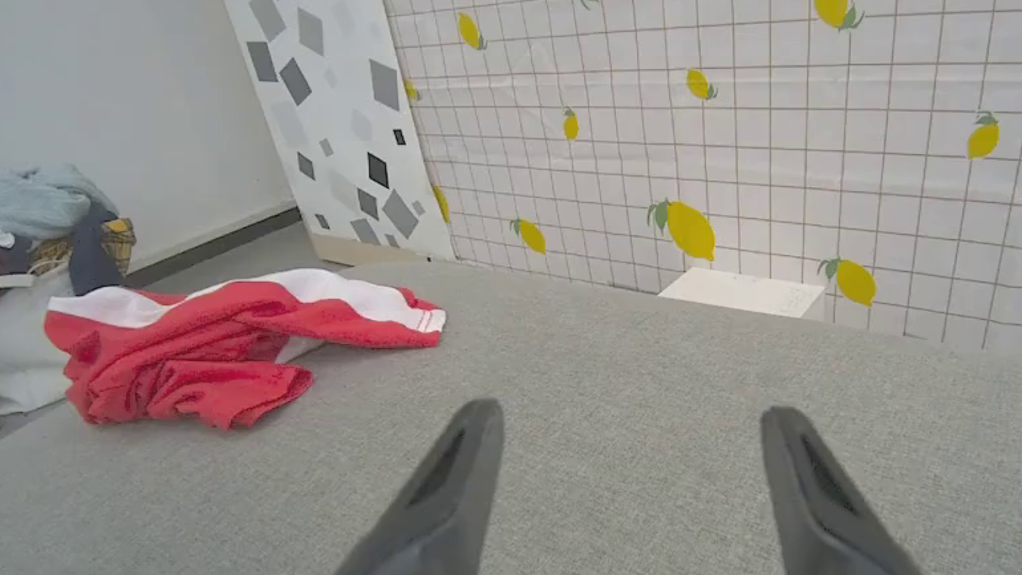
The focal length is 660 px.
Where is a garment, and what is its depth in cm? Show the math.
Position in the image: (181, 355)
Edges: (65, 368), (440, 331)
Size in pixels = √((440 - 65)² + (368 - 331)²) = 377 px
Real size ≈ 24.0 cm
Distance from the camera = focal length · real size / size in pixels = 660 · 24.0 / 377 = 42.0 cm
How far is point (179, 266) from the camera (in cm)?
179.8
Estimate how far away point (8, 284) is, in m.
1.163
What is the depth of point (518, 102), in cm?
106.9
